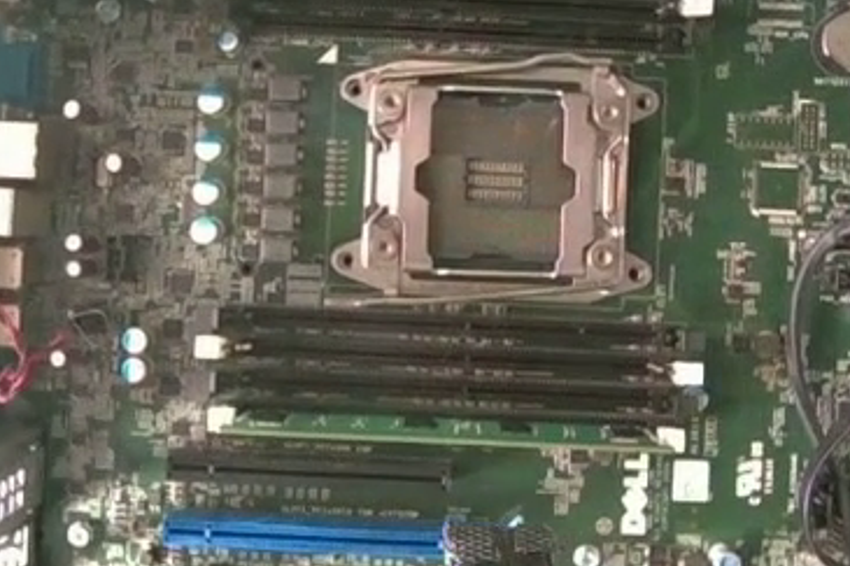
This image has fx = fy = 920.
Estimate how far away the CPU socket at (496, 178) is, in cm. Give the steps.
Physical size: about 8.4 cm
Edges: (366, 178), (627, 178)
Size in pixels = 627 - 366 = 261 px
Distance from the camera = focal length * physical size / size in pixels = 920 * 8.4 / 261 = 29.6 cm
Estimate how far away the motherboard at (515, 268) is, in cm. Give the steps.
Physical size: about 25.3 cm
Edges: (25, 308), (800, 245)
Size in pixels = sqrt((800 - 25)^2 + (308 - 245)^2) = 778 px
Distance from the camera = focal length * physical size / size in pixels = 920 * 25.3 / 778 = 29.9 cm
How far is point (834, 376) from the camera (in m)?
0.300
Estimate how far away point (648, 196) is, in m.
0.301
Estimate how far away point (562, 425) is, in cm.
29.6
